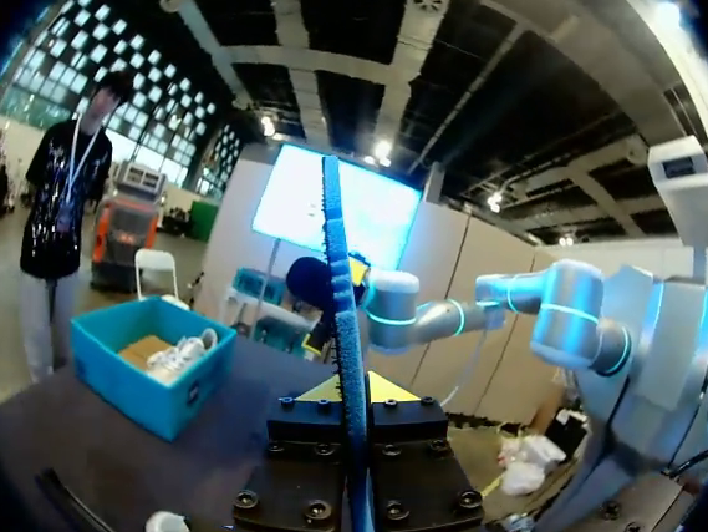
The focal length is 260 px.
Looking through the camera, pixel (484,375) is about 7 ft away.
The camera sees pixel (454,409) at a depth of 7 ft.
Pixel (378,247) lies at roughly 6 ft from the camera.
The photo places pixel (549,214) at a depth of 18 ft.
